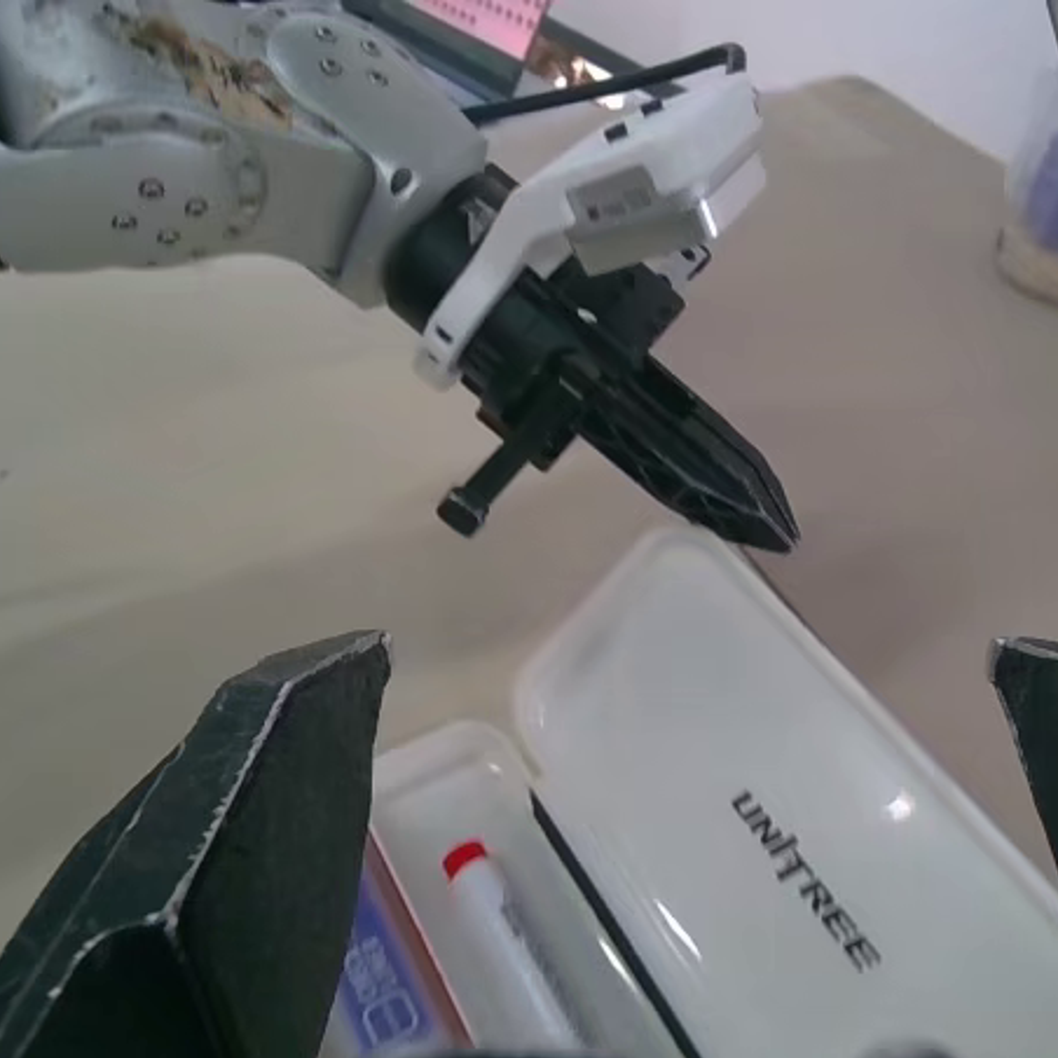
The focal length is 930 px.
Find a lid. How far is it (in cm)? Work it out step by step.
Location: (825, 911)
Opposite edges: (685, 1025), (947, 778)
Span in the image = √((947 − 685)² + (1025 − 778)²) = 360 px
Actual span ≈ 9.6 cm
Depth = focal length × actual span ÷ span in the image = 930 × 9.6 ÷ 360 = 24.8 cm
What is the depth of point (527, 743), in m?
0.302
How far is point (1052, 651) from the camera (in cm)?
9.3
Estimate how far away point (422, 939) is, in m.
0.256
